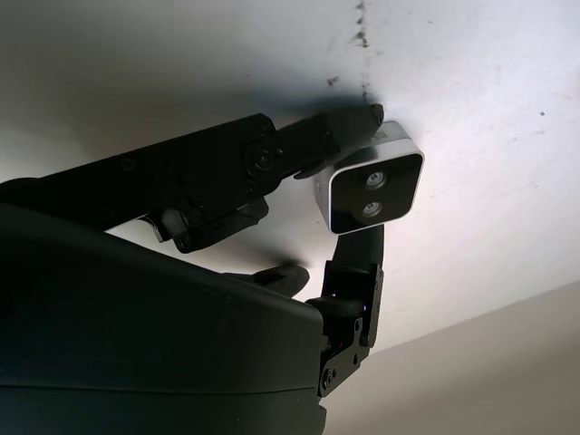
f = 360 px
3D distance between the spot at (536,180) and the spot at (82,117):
240 mm
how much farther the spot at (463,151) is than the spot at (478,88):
33 mm
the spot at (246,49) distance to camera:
105 mm
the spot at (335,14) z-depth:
104 mm
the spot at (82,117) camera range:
107 mm
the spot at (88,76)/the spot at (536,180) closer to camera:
the spot at (88,76)
